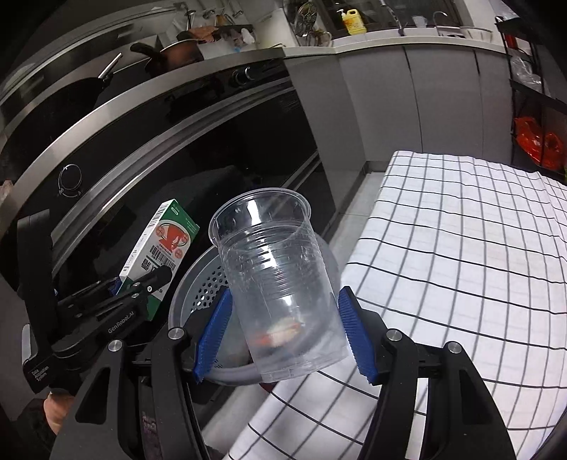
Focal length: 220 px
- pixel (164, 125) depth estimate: 329 mm
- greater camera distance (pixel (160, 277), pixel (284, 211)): pixel (160, 277)
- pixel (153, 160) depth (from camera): 335 mm
